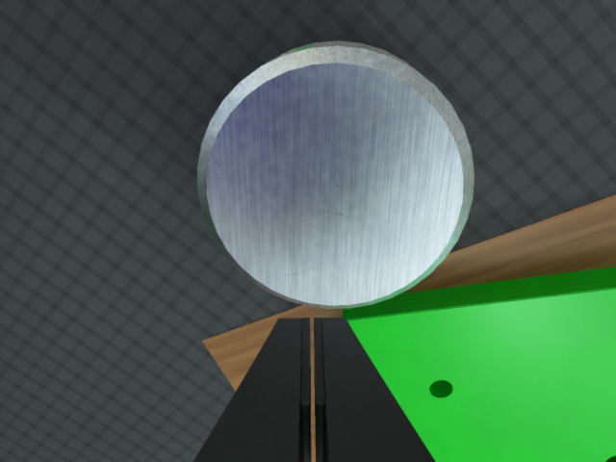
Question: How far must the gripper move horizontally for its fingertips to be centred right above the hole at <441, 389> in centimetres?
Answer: 8cm

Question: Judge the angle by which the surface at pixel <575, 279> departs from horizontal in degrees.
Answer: 90 deg

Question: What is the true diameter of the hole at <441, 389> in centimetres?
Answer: 1cm

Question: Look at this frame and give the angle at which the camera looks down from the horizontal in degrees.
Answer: 65 deg

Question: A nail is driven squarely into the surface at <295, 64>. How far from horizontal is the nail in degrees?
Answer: 46 deg

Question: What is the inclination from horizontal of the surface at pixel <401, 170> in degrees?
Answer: 0 deg

